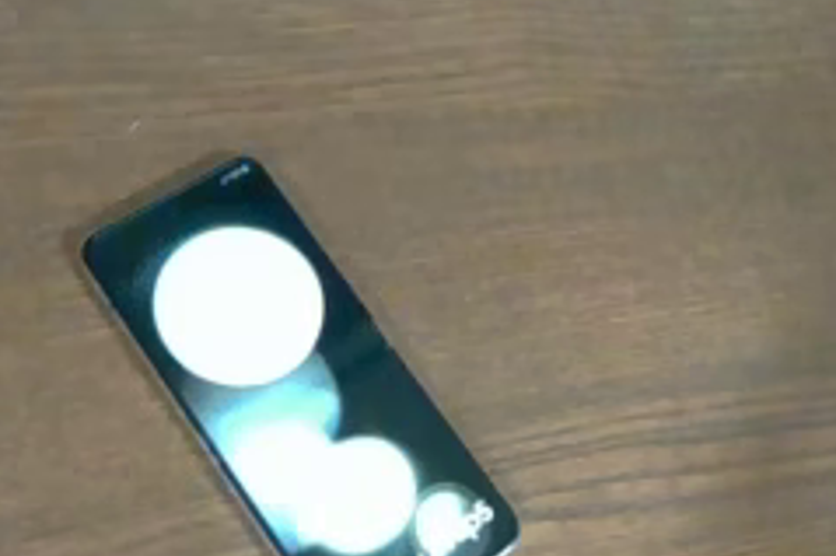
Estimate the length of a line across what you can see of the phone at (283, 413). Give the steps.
Real span ≈ 6.8 cm
Endpoints: (215, 459), (387, 344)
Apparent span = √((387 - 215)² + (459 - 344)²) = 207 px
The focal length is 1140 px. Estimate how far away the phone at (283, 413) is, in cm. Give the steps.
Depth = focal length · real span / apparent span = 1140 · 6.8 / 207 = 37.4 cm
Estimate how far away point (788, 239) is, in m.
0.47
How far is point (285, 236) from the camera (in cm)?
40.0
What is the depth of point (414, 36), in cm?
46.1
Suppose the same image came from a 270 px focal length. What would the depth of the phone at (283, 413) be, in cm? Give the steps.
Depth = focal length · real span / apparent span = 270 · 6.8 / 207 = 8.9 cm
